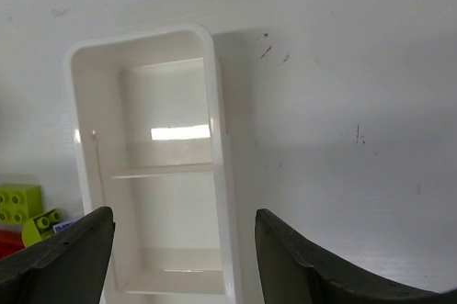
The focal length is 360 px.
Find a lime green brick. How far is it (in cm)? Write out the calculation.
Pixel: (9, 204)
Edges: (12, 185), (12, 223)
Size in the image = 223 - 185 = 38 px
Physical size ~ 3.4 cm
Depth = focal length * physical size / size in the image = 360 * 3.4 / 38 = 32.2 cm
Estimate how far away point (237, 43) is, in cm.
25.7
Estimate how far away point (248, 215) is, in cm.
27.6
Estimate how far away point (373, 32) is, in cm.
23.3
